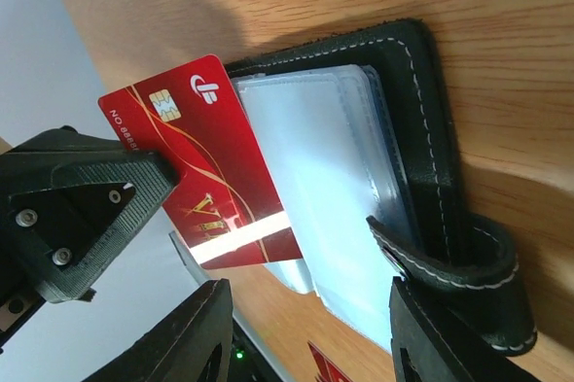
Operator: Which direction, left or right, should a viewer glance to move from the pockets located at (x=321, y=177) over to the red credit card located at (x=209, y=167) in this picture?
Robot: left
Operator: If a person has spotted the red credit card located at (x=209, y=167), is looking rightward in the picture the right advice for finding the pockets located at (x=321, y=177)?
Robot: yes
